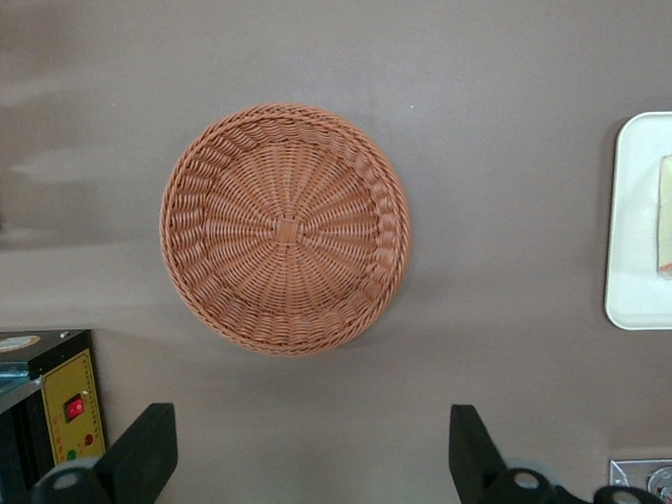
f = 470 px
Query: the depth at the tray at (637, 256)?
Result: around 22.1in
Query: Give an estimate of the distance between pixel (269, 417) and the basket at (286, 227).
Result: around 10.5in
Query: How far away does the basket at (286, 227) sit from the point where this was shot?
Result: around 22.9in
